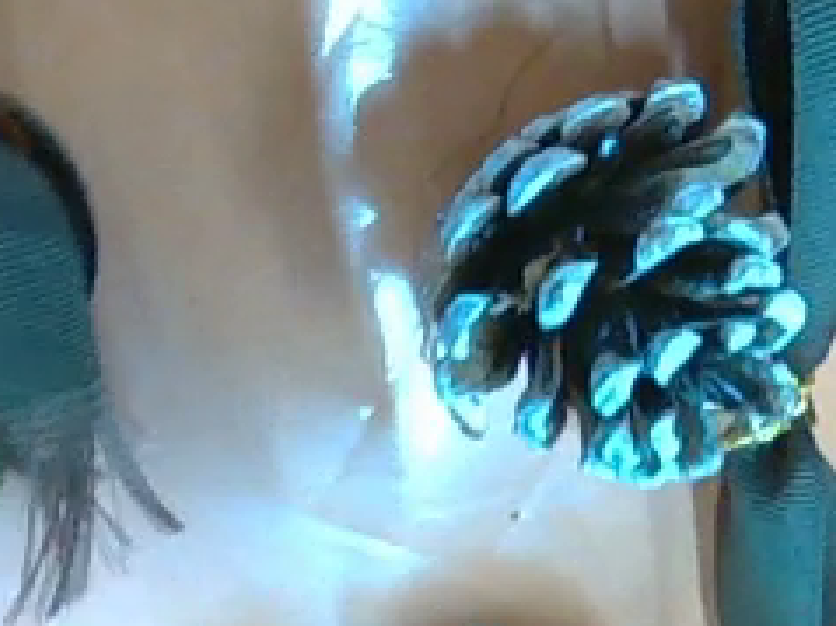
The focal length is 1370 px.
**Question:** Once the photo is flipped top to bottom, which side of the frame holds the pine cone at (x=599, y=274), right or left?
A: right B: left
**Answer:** A

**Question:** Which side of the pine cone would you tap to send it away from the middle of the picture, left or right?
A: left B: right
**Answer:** A

